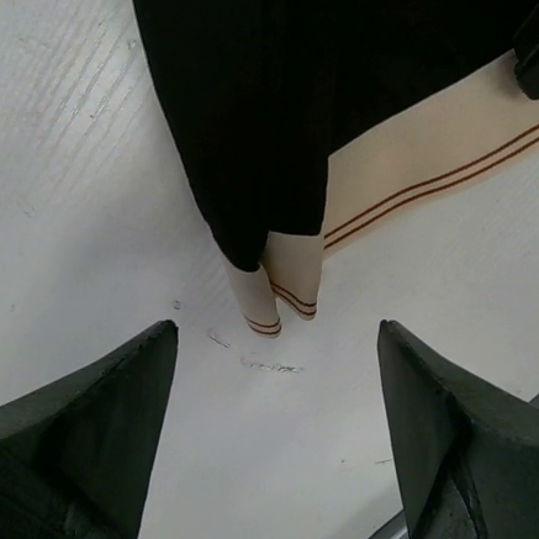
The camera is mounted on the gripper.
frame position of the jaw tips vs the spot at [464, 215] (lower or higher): lower
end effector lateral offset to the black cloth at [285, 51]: 3 mm to the right
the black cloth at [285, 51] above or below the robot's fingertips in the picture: above
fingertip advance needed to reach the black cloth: 49 mm
